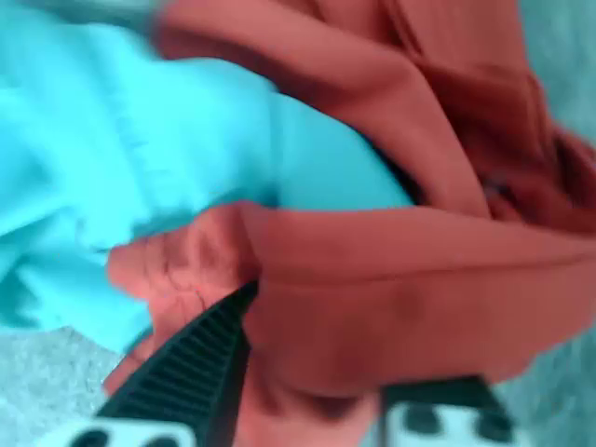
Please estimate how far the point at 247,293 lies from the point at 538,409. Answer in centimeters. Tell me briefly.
~17.8 cm
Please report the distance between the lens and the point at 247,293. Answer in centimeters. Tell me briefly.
Close to 12.0 cm.
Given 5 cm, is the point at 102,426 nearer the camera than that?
No
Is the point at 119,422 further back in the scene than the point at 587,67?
No
